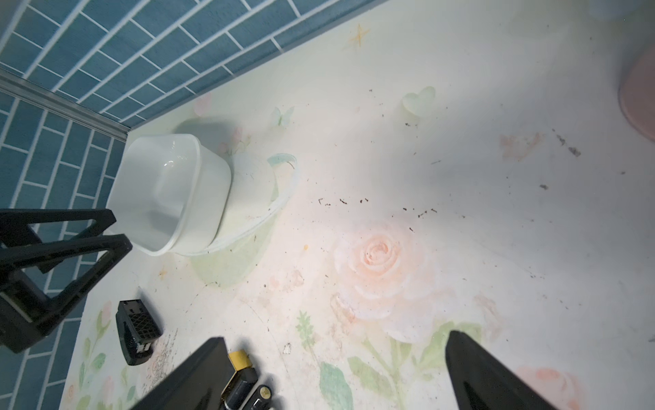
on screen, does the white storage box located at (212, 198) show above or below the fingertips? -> In the image, the white storage box located at (212, 198) is above the fingertips.
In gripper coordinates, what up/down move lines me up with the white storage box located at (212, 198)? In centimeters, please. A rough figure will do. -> Shift 5 cm down.
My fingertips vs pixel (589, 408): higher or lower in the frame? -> In the frame, the fingertips appear higher than pixel (589, 408).
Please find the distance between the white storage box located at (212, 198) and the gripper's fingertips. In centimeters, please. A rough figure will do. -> The gap is 31 cm.
